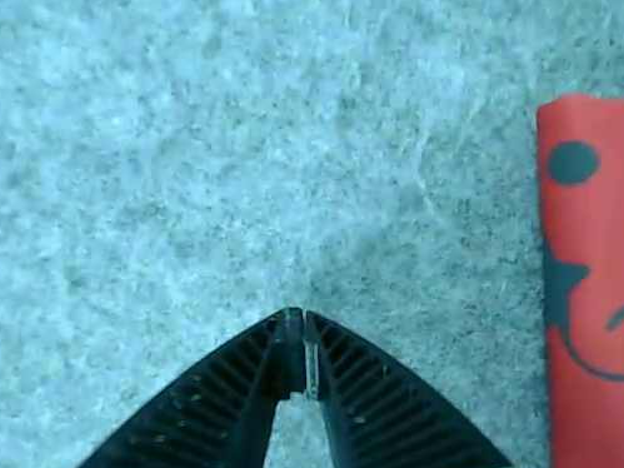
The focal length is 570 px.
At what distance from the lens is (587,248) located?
4.99 inches

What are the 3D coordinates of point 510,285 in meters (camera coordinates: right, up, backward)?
(0.048, -0.013, -0.137)

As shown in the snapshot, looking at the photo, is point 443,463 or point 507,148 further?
point 507,148

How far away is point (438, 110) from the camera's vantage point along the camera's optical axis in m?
0.133

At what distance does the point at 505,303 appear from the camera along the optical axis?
0.137 m

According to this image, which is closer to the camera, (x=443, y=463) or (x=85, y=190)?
(x=443, y=463)

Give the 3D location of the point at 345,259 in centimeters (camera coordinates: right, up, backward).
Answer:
(0.8, -0.6, -13.5)

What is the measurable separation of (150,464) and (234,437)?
0.51 inches

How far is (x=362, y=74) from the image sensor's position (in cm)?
13.2

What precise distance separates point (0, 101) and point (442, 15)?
103mm

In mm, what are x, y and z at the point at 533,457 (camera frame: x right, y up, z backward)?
(55, -55, -140)

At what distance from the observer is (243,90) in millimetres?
132

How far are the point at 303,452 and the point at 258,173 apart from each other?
6.8 cm

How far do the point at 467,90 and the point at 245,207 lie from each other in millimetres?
59

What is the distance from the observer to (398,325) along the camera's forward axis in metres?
0.137

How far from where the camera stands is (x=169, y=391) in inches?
3.91

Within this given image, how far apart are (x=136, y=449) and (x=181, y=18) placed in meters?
0.093

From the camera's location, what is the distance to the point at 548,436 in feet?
0.458

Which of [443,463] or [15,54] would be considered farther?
[15,54]

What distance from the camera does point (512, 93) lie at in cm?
13.4

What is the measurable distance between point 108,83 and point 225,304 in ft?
0.188
